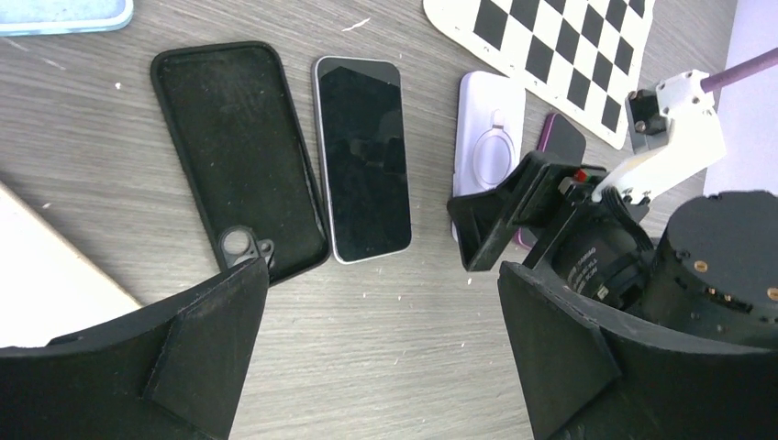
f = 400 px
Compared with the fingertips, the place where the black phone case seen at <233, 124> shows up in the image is higher.
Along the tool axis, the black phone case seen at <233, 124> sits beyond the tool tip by 122 millimetres.
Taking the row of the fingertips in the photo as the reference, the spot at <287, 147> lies above it.
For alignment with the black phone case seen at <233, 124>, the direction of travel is left.
